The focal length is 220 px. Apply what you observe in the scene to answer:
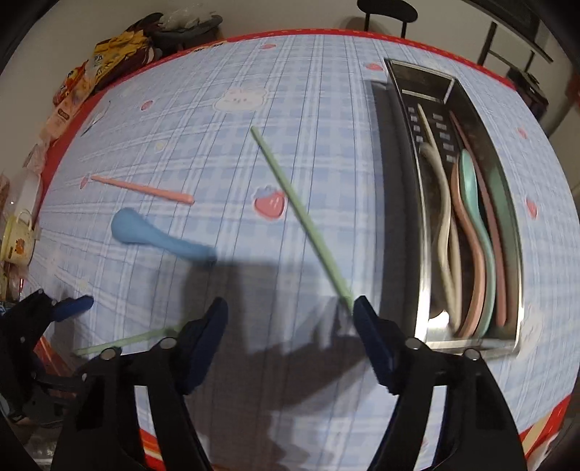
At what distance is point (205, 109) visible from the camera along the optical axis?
225 mm

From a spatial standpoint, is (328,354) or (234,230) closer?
(328,354)

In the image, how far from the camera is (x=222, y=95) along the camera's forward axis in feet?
0.755

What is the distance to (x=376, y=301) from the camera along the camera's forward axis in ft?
0.455

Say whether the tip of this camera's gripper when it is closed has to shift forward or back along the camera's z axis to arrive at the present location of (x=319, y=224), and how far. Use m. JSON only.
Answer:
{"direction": "forward", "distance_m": 0.031}

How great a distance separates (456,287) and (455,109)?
0.658 feet

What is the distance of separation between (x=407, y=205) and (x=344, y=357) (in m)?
0.120

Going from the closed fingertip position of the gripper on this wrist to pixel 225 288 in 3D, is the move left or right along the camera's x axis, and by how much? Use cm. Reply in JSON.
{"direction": "left", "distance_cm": 4.7}

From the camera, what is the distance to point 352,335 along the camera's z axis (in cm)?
13.4

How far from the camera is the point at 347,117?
0.191 metres

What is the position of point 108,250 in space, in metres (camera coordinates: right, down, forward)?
(-0.194, 0.011, 0.183)

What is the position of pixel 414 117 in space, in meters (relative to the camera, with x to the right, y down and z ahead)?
(0.134, -0.130, 0.182)

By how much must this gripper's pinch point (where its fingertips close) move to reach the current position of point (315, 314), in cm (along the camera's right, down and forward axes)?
(1.7, 1.2, 1.2)

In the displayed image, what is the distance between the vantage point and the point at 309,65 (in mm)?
232

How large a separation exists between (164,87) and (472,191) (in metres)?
0.449

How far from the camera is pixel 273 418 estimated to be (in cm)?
12.1

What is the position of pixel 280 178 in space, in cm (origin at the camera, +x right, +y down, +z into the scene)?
(-0.6, -5.0, 17.6)

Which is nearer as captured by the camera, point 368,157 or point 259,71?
point 368,157

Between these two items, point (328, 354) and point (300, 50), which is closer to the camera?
point (328, 354)

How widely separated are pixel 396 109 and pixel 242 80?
198 mm

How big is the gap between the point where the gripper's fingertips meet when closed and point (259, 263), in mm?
41

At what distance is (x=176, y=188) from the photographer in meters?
0.191

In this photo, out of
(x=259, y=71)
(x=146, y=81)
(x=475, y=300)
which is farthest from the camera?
(x=146, y=81)

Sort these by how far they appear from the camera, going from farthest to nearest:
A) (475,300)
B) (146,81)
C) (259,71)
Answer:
(146,81), (259,71), (475,300)

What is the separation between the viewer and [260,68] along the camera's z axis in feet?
0.796

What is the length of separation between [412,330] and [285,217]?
0.383 feet

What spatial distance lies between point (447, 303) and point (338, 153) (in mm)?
149
